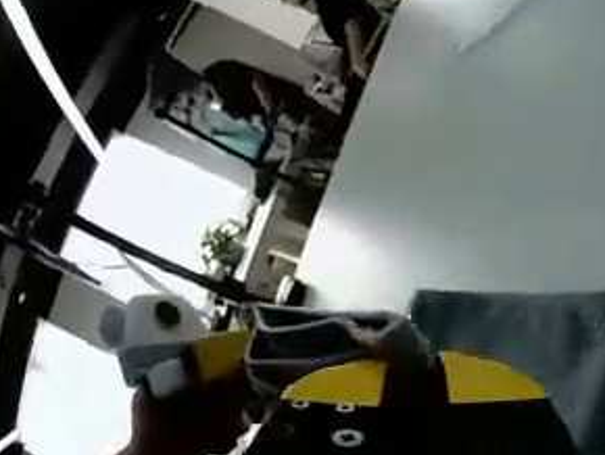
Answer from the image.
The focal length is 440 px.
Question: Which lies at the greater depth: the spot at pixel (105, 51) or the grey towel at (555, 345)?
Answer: Looks like the spot at pixel (105, 51).

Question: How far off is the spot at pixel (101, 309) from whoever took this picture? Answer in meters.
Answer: 4.28 m.

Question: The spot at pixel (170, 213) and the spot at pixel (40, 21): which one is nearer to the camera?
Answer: The spot at pixel (40, 21), by the look of it.

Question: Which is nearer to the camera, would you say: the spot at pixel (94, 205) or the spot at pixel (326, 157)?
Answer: Looks like the spot at pixel (326, 157).

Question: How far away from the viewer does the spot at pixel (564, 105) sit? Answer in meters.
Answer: 0.23 m, roughly.

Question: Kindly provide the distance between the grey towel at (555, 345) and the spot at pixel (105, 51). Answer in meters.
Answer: 4.41 m

